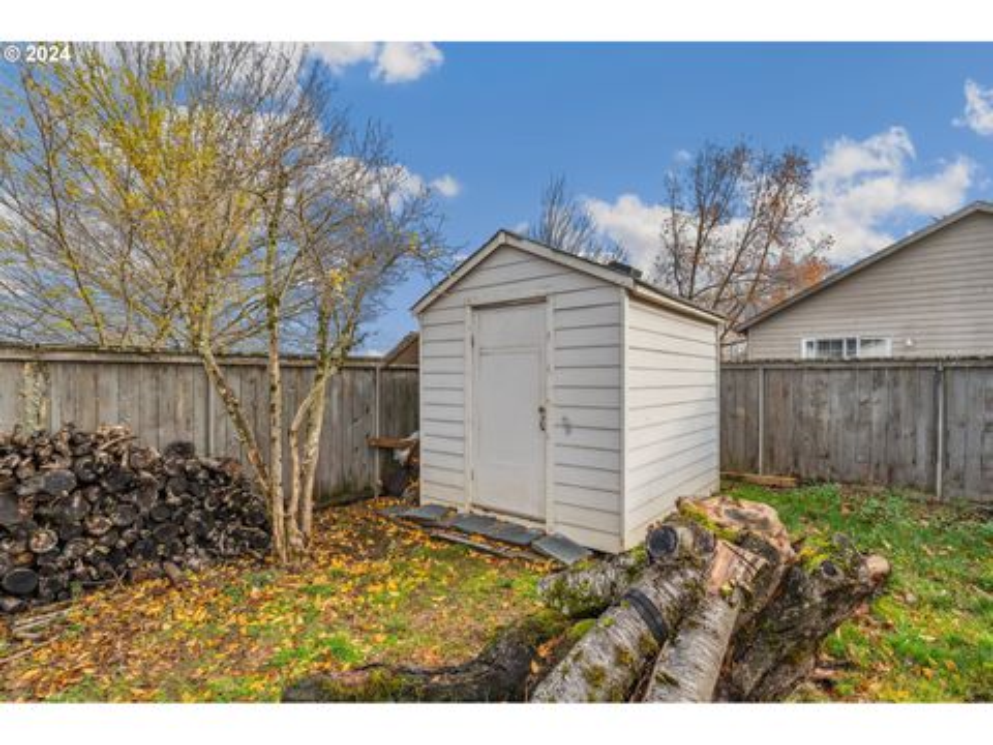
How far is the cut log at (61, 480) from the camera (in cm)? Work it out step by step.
Opposite edges: (42, 483), (76, 482)
True span ≈ 24.5 cm
Span in pixels = √((76 − 42)² + (483 − 482)²) = 34 px
Focal length ≈ 460 px
Distance from the camera = focal length × true span / span in pixels = 460 × 24.5 / 34 = 331.5 cm
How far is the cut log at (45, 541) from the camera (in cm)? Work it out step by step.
Opposite edges: (28, 541), (58, 541)
True span ≈ 21.1 cm
Span in pixels = 58 − 28 = 30 px
Distance from the camera = focal length × true span / span in pixels = 460 × 21.1 / 30 = 323.5 cm
